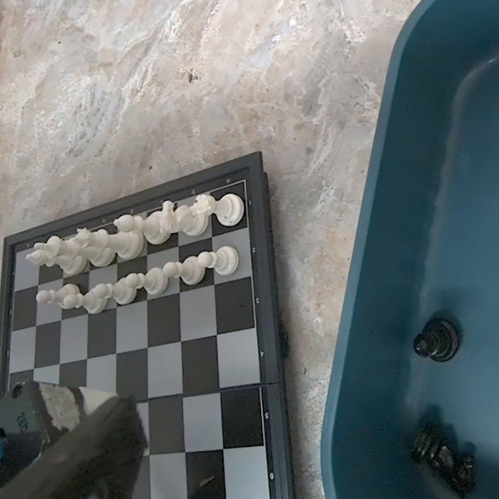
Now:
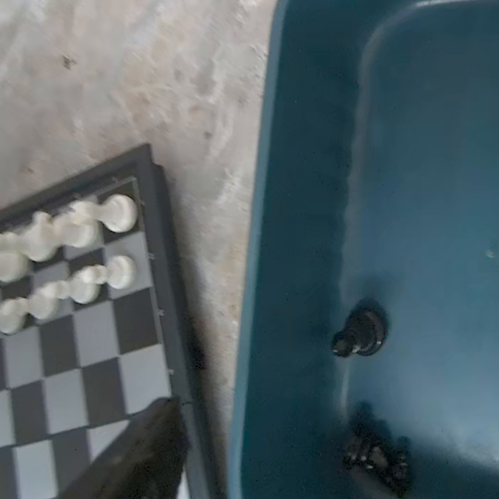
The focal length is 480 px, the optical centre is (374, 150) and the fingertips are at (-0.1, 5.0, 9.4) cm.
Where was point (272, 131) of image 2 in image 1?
[382, 152]
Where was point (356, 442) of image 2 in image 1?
[425, 439]
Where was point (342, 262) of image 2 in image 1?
[425, 274]
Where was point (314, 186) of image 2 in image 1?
[409, 204]
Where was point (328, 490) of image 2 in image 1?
[400, 481]
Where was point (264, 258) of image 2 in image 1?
[366, 261]
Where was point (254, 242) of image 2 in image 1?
[360, 246]
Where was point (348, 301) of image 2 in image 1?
[427, 310]
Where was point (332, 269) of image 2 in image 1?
[416, 279]
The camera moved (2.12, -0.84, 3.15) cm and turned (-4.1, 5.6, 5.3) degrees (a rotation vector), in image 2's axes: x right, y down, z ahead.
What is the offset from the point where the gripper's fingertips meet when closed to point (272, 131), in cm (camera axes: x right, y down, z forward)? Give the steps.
In image 1: (382, 152)
Lens distortion: small
Without the rotation = (382, 152) rotated by (4.1, -5.6, -5.3) degrees = (334, 119)
Parallax in x = 334 - 272 = 62 px
Pixels from centre = 334 - 374 = -40 px
Depth = (focal length * move right - pixels from centre * move ahead) / parallax = (480 * 2.12 - (-40) * 3.15) / 62 = (1017.6 - (-126)) / 62 = 1143.6 / 62 = 18.4 cm
Right of the camera = (x - centre x) * depth / focal length = (272 - 374) * 18.4 / 480 = -3.9 cm
Down from the camera = (y - centre y) * depth / focal length = (131 - 150) * 18.4 / 480 = -0.7 cm
From the fingertips = (right, down, depth) - fingertips = (-3.9, -0.7, 18.4) - (-0.1, 5.0, 9.4) = (-3.8, -5.7, 9.0) cm
Would the fingertips close on that exact spot? no
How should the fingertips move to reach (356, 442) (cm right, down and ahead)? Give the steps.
In image 1: (425, 439)
Lens distortion: small
Without the rotation = (425, 439) rotated by (4.1, -5.6, -5.3) degrees = (401, 389)
Parallax in y = 389 - 442 = -53 px
Pixels from centre = 389 - 150 = 239 px
Depth = (focal length * move down - pixels from centre * move ahead) / parallax = (480 * (-0.84) - 239 * 3.15) / (-53) = (-403.2 - 752.85) / (-53) = -1156.05 / (-53) = 21.8 cm
Right of the camera: about -0.8 cm
Down from the camera: about 12.3 cm
From the fingertips = (right, down, depth) - fingertips = (-0.8, 12.3, 21.8) - (-0.1, 5.0, 9.4) = (-0.7, 7.3, 12.4) cm
Would the fingertips close on that exact spot? no
